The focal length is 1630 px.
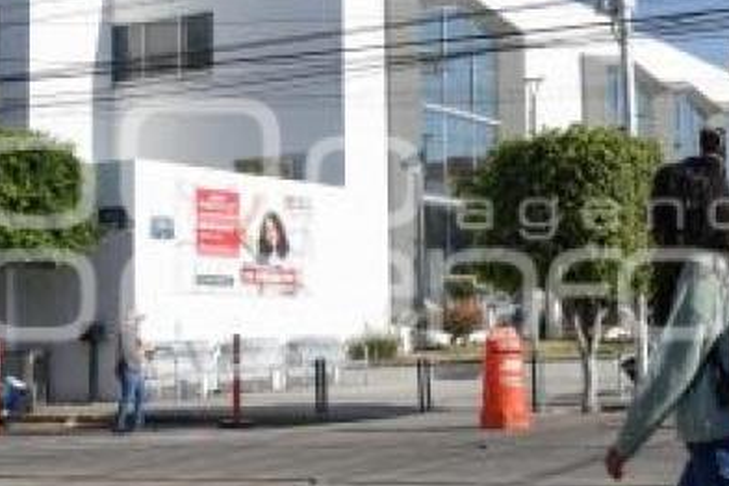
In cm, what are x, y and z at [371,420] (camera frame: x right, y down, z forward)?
(10, 239, 2199)

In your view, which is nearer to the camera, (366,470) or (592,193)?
(366,470)

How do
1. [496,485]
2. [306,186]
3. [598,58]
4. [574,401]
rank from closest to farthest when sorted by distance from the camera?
[496,485], [574,401], [306,186], [598,58]

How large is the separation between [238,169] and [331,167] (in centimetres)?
300

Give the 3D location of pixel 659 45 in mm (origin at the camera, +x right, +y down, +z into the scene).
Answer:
(10482, -7038, 57191)

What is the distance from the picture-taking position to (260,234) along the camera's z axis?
3254 centimetres

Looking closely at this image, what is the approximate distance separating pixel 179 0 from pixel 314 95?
5.23 metres

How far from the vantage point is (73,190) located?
27966 mm

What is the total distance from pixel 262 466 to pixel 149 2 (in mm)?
28856

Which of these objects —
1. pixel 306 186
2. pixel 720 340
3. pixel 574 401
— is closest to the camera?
pixel 720 340

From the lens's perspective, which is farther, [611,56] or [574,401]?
[611,56]

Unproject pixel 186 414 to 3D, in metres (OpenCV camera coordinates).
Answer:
(-2.74, 2.65, 25.45)

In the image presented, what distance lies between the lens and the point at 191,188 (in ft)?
99.1

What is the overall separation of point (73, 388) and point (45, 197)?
406cm

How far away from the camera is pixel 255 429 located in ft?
72.0

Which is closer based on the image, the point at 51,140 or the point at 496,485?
the point at 496,485

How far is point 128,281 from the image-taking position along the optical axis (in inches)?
1141

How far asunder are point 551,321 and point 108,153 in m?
12.6

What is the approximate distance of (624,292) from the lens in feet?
67.9

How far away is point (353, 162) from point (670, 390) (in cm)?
3354

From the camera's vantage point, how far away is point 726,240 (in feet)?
17.1

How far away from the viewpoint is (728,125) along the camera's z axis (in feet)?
206

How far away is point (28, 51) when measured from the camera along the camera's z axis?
4047 centimetres
